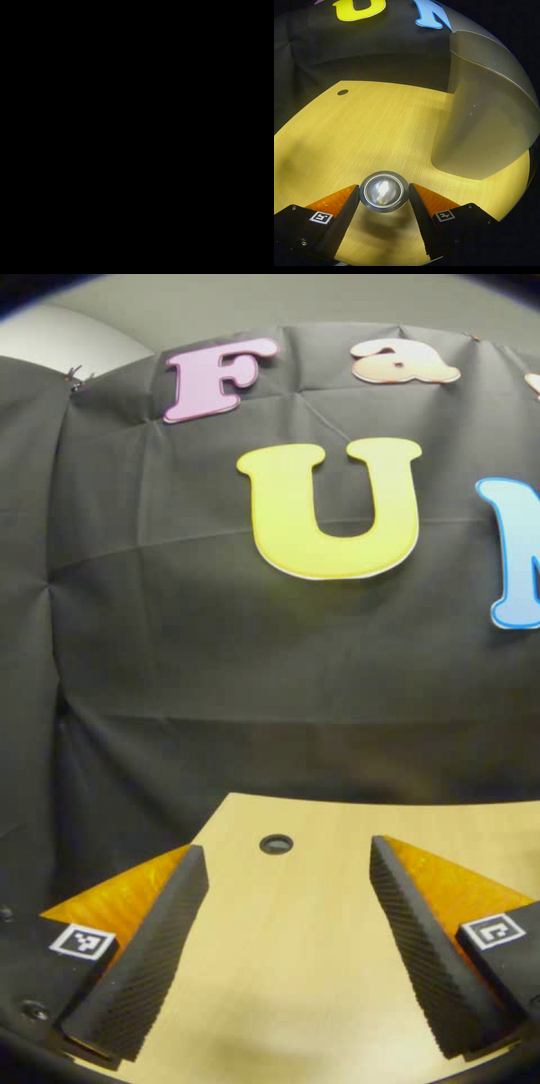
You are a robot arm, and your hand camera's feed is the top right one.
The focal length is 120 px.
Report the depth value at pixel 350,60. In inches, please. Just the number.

16.7

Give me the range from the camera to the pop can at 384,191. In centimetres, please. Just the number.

11.8

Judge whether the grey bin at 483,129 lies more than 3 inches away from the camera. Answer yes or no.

Yes

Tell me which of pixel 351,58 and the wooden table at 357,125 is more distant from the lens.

pixel 351,58

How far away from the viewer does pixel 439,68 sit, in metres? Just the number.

0.410

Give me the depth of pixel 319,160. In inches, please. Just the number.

8.8

